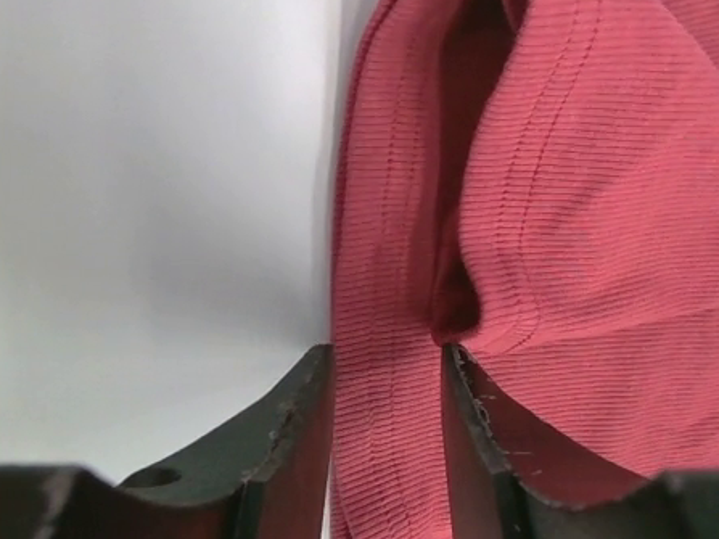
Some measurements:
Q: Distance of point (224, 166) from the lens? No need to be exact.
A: 15 centimetres from the camera.
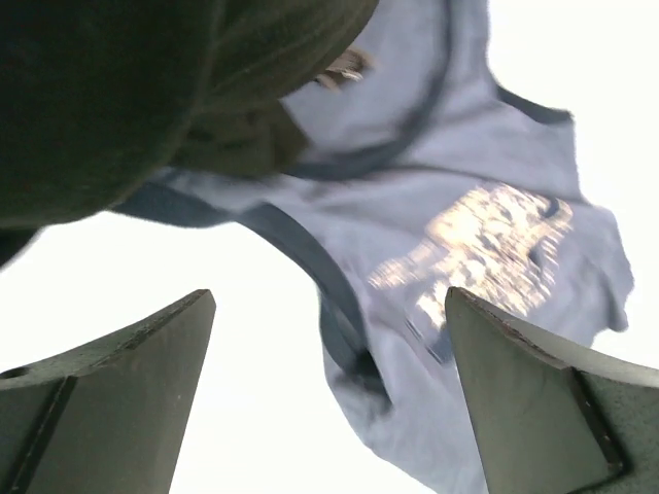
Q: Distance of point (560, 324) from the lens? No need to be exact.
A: 53 centimetres from the camera.
